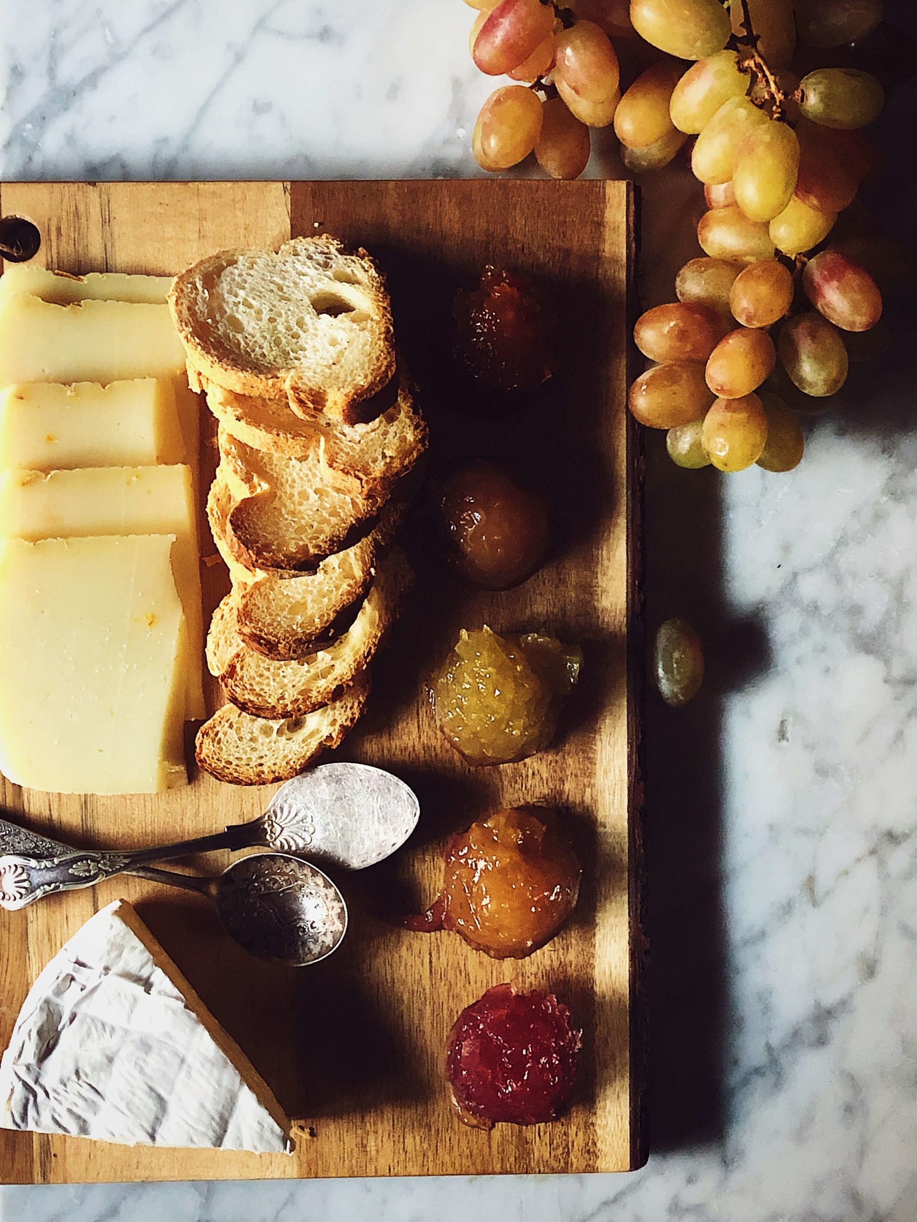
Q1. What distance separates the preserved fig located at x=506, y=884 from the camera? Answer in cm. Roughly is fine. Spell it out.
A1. forty-three centimetres

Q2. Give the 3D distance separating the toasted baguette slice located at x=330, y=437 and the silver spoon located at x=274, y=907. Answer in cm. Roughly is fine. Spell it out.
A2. fourteen centimetres

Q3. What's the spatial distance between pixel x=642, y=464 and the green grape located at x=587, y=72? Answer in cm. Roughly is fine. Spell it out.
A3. eleven centimetres

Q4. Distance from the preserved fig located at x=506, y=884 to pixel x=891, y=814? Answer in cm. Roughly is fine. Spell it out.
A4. thirteen centimetres

